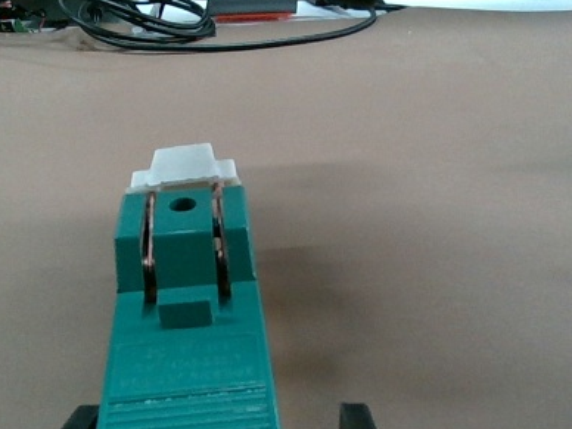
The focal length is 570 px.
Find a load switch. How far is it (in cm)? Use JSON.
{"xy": [187, 395], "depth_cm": 14.1}
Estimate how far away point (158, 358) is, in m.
0.150
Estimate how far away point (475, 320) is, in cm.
20.2
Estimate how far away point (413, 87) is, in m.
0.405
